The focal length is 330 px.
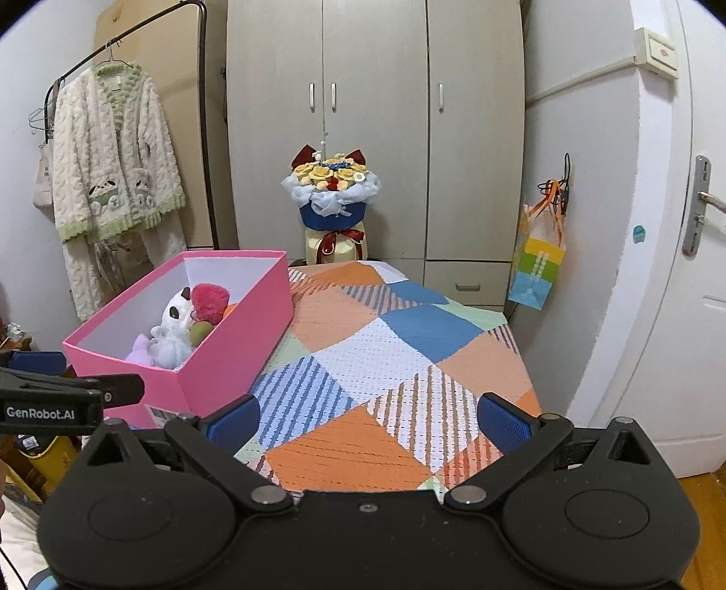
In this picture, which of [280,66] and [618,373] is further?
[280,66]

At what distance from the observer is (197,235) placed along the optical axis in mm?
1286

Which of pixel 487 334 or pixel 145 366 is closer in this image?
pixel 145 366

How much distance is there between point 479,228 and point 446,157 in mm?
282

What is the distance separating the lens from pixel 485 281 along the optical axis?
1252mm

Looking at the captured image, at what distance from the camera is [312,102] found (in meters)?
0.939

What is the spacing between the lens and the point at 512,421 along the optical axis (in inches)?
4.07

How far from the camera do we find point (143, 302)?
0.422 m

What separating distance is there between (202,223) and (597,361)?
4.765 feet

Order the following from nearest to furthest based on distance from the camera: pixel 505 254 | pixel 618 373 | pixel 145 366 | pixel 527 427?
pixel 527 427 → pixel 145 366 → pixel 618 373 → pixel 505 254

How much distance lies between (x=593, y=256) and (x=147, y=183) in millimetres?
1446

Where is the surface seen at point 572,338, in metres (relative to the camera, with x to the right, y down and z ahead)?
(0.509, 0.043, 0.732)

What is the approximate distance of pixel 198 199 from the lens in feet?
3.945

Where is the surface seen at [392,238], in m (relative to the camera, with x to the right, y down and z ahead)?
(0.090, -0.296, 1.176)

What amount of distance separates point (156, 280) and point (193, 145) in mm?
968

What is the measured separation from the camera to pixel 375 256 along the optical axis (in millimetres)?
1213

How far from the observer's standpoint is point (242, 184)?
3.538ft

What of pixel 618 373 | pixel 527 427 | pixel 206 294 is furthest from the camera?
pixel 618 373

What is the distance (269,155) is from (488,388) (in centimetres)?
103.2

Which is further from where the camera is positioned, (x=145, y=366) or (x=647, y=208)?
(x=647, y=208)

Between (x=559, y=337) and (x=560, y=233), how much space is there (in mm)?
276

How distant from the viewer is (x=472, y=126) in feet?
3.157

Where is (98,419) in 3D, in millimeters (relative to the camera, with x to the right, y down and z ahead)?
(-132, 48, 122)
